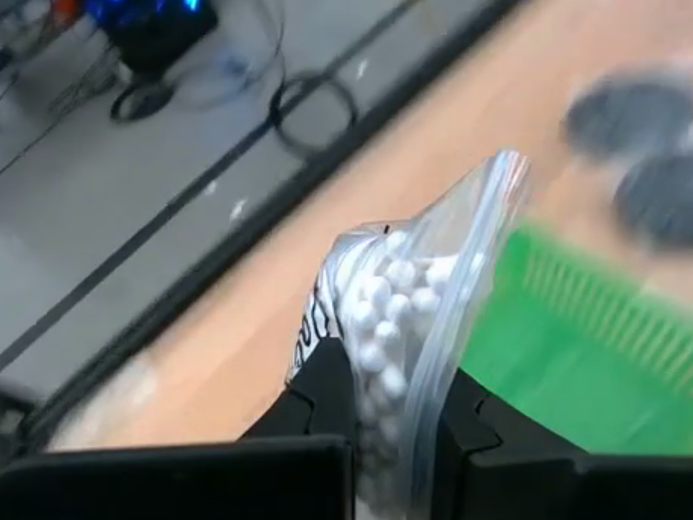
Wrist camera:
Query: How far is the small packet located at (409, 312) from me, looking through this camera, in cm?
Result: 8.4 centimeters.
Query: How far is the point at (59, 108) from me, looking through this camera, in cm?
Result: 238.4 centimeters.
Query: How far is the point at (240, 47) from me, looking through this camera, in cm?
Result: 222.4 centimeters.
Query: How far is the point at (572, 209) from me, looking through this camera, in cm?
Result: 36.9 centimeters.
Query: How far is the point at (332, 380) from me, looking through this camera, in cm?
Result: 7.9 centimeters.
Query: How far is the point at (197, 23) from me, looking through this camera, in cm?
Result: 236.6 centimeters.
